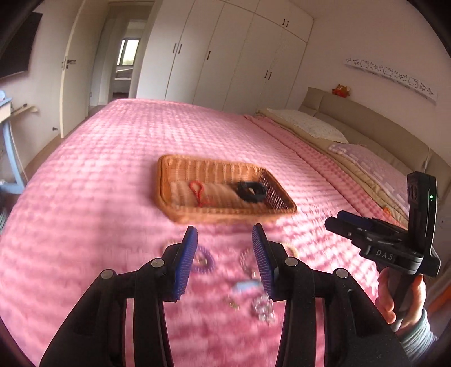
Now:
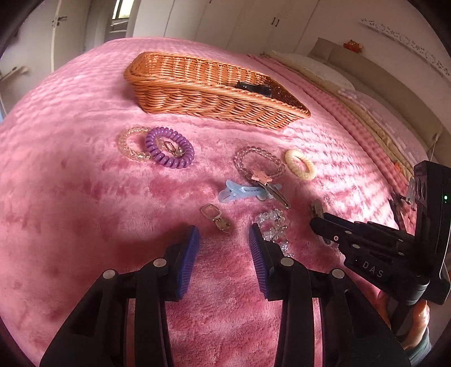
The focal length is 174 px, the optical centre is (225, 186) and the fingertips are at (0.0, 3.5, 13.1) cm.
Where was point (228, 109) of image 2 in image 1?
[234, 219]
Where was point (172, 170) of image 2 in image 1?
[203, 276]
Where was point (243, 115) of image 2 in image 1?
[245, 220]
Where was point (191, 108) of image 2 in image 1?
[207, 220]
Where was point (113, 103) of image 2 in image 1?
[145, 210]
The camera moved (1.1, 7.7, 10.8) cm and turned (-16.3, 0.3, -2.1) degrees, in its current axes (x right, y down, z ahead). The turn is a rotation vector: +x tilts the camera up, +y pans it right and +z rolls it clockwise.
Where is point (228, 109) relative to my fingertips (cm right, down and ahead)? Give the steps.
Match in image 1: (234, 219)
Lens distortion: too large to triangulate
Estimated depth ≈ 22.8 cm
Right of the camera ≈ 0.5 cm
Down from the camera ≈ -11.0 cm
Offset = (right, down, depth) − fingertips = (0.5, -11.0, 22.8) − (0.0, 3.5, 13.1) = (0.5, -14.5, 9.7) cm
Is that point where the fingertips would close? no
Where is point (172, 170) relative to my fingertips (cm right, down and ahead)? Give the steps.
Match in image 1: (203, 276)
Lens distortion: too large to triangulate
Estimated depth ≈ 15.8 cm
Right of the camera ≈ -5.0 cm
Down from the camera ≈ -1.6 cm
Offset = (right, down, depth) − fingertips = (-5.0, -1.6, 15.8) − (0.0, 3.5, 13.1) = (-5.0, -5.1, 2.7) cm
Is that point where the fingertips would close? no
